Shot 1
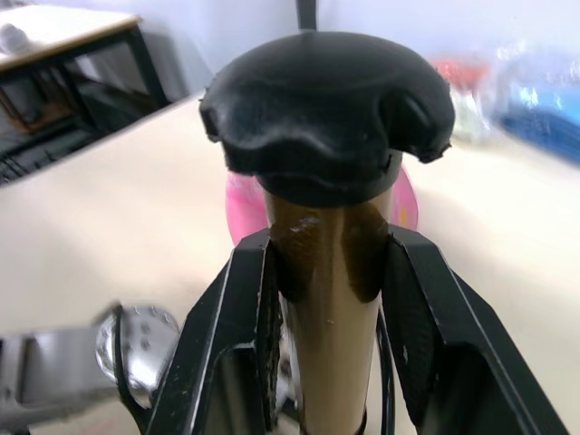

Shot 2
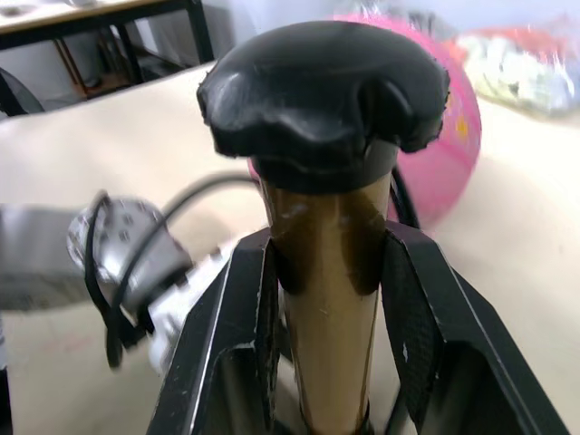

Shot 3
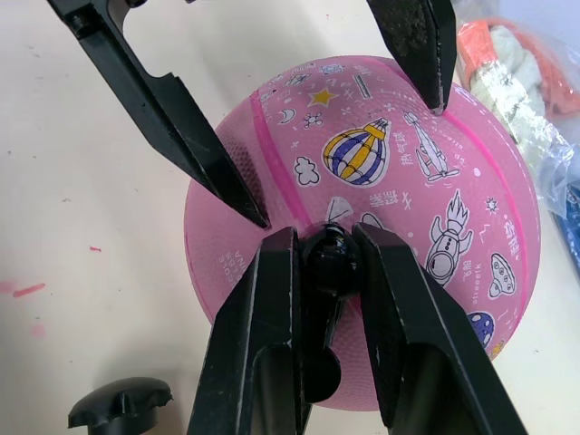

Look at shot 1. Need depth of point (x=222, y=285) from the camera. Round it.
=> Its depth is about 7 cm.
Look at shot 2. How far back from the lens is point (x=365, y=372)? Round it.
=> Close to 12 cm.
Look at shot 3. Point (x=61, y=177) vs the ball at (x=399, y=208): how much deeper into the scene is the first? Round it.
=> 12 cm behind.
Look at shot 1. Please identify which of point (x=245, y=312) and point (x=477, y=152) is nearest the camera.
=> It looks like point (x=245, y=312) is nearer.
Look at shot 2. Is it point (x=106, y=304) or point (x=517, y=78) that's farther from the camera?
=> point (x=517, y=78)
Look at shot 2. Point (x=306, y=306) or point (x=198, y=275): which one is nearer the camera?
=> Should be point (x=306, y=306).
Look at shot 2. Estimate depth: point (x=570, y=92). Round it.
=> Somewhere near 41 cm.
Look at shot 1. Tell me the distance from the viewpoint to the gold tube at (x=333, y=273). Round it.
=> 8 cm, roughly.
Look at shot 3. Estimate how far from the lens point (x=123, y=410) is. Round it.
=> It's about 15 cm away.
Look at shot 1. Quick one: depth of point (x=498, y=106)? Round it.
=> The depth is 50 cm.
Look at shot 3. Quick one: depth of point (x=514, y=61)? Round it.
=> Around 44 cm.
